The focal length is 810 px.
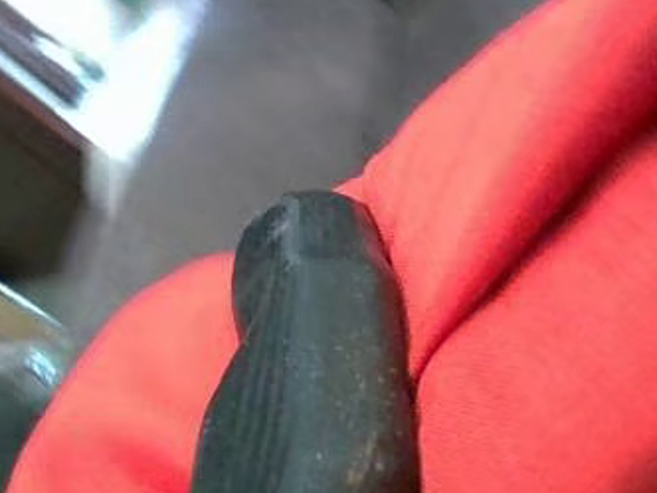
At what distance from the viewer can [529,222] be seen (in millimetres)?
65

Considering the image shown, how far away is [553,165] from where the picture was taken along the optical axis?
6.3cm

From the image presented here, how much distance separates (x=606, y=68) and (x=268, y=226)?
40 mm

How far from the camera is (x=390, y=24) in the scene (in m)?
0.833

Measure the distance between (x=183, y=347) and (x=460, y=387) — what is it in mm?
57

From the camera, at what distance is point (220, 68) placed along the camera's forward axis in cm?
78.6

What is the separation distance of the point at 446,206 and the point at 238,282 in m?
0.025

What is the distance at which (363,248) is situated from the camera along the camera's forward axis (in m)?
0.075

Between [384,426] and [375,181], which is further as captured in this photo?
[375,181]

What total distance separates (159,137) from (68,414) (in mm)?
658

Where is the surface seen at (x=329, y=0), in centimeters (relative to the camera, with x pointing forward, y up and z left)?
(87.3, 27.4, 0.0)

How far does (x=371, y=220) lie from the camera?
0.279 feet

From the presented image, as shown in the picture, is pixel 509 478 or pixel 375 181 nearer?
pixel 509 478

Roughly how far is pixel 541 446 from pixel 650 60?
3.0cm

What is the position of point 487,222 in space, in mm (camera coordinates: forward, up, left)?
(66, 2, -13)

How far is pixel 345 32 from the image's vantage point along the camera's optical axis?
2.761 feet

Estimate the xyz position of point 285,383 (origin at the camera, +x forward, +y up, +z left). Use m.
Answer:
(0.061, -0.010, 0.003)

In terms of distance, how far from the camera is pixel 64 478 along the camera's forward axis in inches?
4.04

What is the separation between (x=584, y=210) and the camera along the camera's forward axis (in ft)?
0.209

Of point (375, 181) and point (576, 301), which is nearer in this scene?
point (576, 301)
